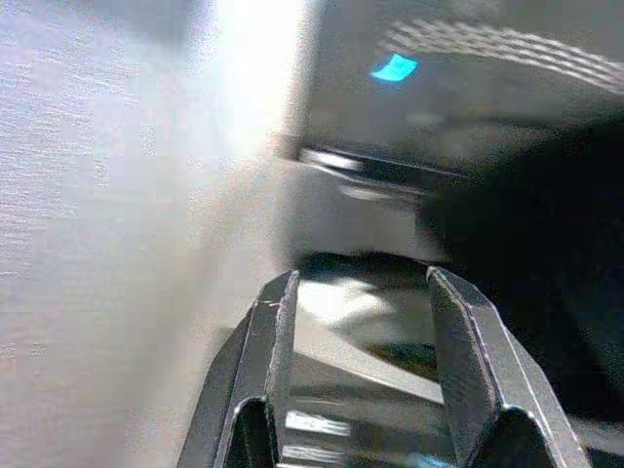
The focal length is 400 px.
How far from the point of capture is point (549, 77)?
0.417m

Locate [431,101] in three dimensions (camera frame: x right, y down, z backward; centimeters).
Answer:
(12.6, -14.2, -42.9)

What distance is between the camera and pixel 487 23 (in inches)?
15.39

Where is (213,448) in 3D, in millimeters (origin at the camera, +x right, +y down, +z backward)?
(-16, 34, -63)

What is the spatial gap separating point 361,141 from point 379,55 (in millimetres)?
90

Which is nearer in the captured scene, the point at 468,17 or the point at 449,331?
the point at 449,331

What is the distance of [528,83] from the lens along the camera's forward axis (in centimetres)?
42.1

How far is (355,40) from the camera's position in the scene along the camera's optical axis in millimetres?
395

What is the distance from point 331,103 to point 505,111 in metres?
0.193

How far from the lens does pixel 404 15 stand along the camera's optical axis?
0.388 meters

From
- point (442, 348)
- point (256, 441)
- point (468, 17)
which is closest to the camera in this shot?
point (256, 441)

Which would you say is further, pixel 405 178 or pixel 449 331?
pixel 405 178

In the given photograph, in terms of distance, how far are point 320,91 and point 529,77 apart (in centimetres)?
22.3

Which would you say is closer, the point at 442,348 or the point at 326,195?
the point at 442,348

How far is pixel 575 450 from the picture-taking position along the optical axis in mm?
61

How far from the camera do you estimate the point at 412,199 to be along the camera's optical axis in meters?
0.441

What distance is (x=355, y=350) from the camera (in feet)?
0.634

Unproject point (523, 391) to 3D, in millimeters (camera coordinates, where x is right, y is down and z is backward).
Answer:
(35, 27, -67)

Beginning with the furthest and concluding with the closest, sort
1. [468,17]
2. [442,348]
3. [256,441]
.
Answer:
[468,17] → [442,348] → [256,441]

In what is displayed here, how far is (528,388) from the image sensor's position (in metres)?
0.068

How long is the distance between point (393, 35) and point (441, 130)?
11.4 cm

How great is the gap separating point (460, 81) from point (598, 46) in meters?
0.137
